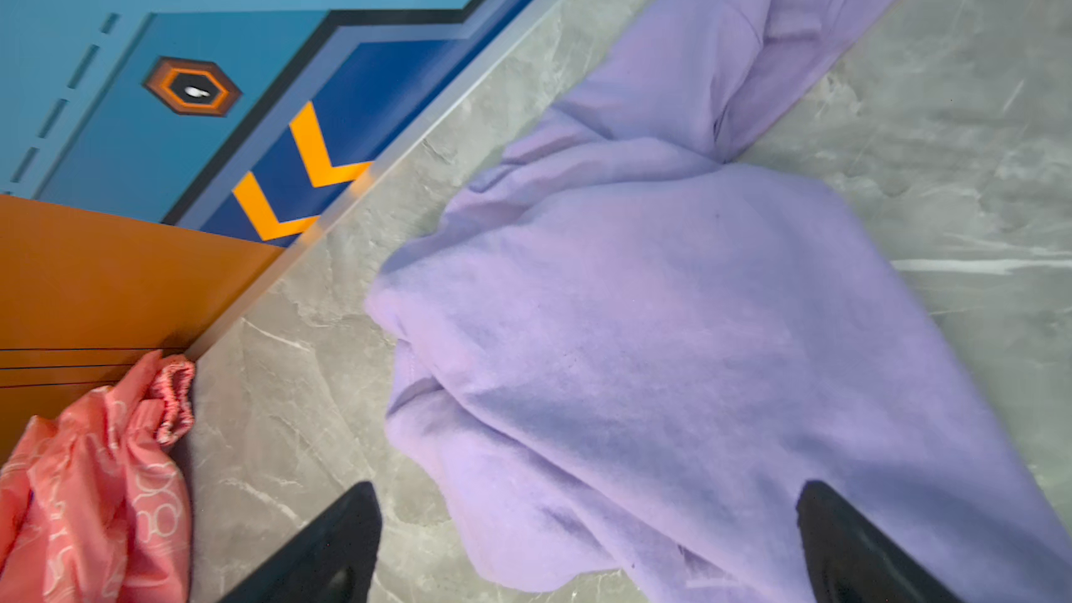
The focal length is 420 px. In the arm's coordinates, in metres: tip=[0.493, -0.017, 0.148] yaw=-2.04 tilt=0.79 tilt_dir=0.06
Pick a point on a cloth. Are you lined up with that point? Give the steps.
Cloth: pixel (671, 345)
Where the gripper would land if lowered straight down: (682, 433)
Error right in the image: about -0.002 m
Error up in the image: about 0.034 m
Image right, in the arm's axes = (cos(yaw), sin(yaw)) = (cos(-2.04), sin(-2.04)) = (-0.452, -0.892)
Image up, in the arm's axes = (-sin(yaw), cos(yaw)) = (0.892, -0.452)
Move = error right * image right + error up * image up = -0.002 * (-0.452, -0.892) + 0.034 * (0.892, -0.452) = (0.031, -0.014) m
New position = tip + move = (0.493, -0.017) + (0.031, -0.014) = (0.524, -0.031) m
Length of the move = sqrt(0.031^2 + (-0.014)^2) = 0.034 m
Lined up (within 0.02 m)? 0.034 >= 0.02, so no
